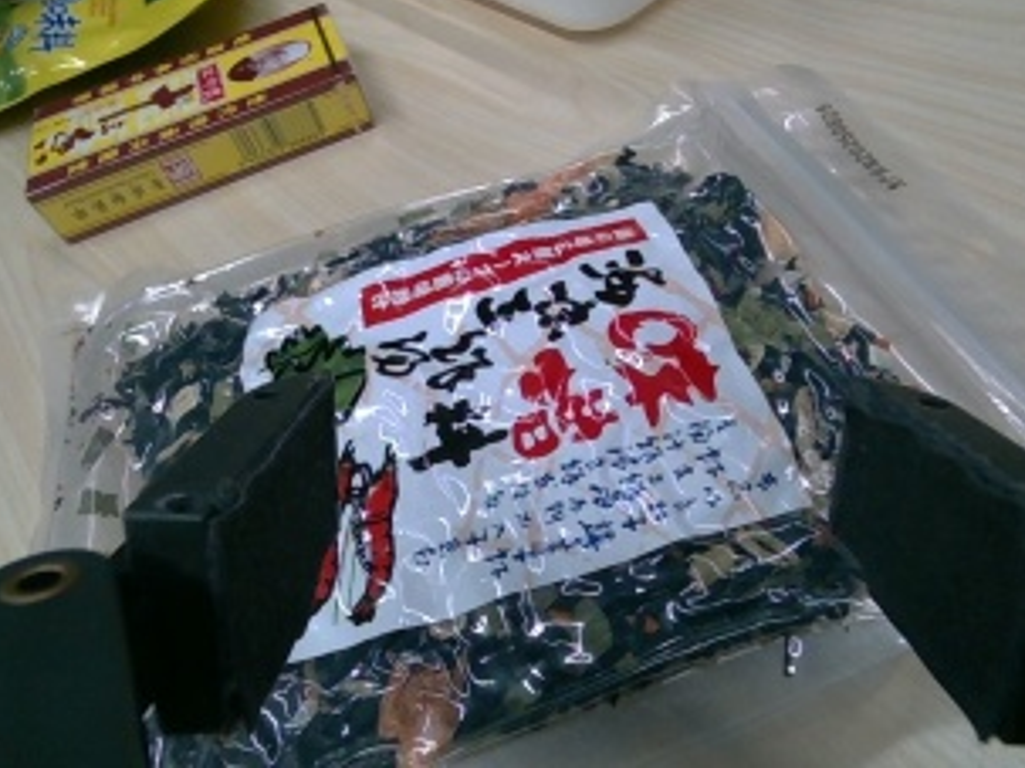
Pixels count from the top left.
### Give me the longest visible dimension of the box at 252,99.
roughly 11.9 centimetres

### Pick the farther one: the yellow spouted pouch at 28,28 or the box at 252,99.
the yellow spouted pouch

